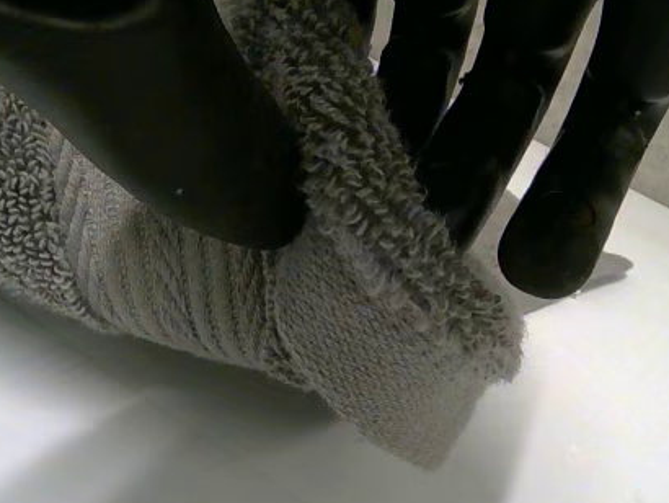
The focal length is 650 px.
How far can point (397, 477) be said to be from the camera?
0.529 feet

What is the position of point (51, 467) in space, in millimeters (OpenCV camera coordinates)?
(-59, 45, 133)

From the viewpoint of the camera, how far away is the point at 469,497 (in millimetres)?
164

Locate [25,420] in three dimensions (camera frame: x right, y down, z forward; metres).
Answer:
(-0.068, 0.037, 0.140)

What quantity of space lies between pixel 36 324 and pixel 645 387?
214 millimetres

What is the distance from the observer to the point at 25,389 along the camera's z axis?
0.483 feet

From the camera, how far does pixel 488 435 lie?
7.40 inches

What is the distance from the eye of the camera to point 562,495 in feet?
0.574

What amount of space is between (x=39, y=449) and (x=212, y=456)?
0.122 feet

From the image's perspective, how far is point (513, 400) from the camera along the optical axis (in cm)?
20.8

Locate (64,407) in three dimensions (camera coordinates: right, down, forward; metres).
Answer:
(-0.062, 0.036, 0.147)

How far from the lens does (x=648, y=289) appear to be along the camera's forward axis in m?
0.346

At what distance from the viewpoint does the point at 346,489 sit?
153 mm

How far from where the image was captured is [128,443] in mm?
143

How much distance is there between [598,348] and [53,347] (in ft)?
0.674
